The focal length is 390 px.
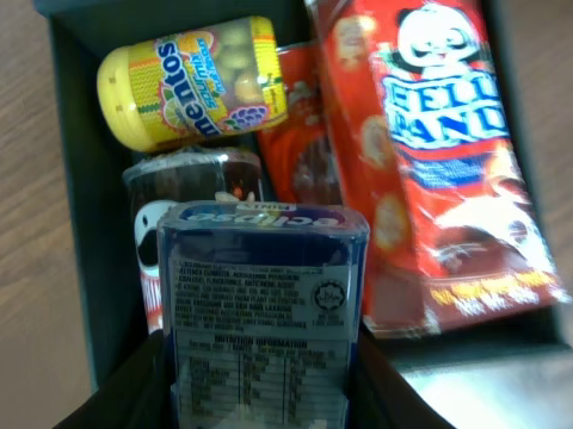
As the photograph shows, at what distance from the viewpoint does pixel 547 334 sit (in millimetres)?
164

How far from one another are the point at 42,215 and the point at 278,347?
23.3 centimetres

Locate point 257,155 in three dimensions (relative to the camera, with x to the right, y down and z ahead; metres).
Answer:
(-0.015, -0.030, 0.199)

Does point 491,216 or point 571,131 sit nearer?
point 491,216

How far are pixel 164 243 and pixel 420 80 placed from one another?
112mm

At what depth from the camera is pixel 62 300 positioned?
0.781 ft

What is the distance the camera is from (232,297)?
69 millimetres

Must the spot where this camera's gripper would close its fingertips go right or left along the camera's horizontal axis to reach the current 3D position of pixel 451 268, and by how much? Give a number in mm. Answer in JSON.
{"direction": "right", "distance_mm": 64}

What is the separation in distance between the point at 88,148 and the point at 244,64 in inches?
3.09

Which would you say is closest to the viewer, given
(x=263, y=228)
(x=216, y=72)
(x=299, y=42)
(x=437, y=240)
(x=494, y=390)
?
(x=263, y=228)

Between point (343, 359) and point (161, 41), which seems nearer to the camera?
point (343, 359)

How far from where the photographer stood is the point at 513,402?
230 mm

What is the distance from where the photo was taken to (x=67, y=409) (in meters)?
0.237

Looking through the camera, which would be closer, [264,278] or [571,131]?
[264,278]

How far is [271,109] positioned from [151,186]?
0.213 ft

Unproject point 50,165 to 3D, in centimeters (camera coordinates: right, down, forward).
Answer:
(-15.5, -3.3, 24.1)

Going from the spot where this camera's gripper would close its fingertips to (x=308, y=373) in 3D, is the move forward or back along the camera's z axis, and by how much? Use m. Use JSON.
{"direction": "back", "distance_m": 0.023}

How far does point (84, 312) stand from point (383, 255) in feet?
0.388

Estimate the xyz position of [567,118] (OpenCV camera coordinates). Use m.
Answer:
(0.160, -0.055, 0.234)

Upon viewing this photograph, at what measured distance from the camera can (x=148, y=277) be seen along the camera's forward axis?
0.168 metres

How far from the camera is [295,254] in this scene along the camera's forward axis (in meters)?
0.067

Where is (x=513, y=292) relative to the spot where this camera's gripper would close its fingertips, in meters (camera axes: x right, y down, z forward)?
(0.084, -0.008, 0.039)

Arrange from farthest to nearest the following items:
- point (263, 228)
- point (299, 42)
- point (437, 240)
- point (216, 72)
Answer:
point (299, 42)
point (216, 72)
point (437, 240)
point (263, 228)

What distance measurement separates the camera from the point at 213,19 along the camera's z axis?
0.589ft

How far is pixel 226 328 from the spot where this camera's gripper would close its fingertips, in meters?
0.028

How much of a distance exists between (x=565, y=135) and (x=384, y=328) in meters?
0.170

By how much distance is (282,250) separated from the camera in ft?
0.219
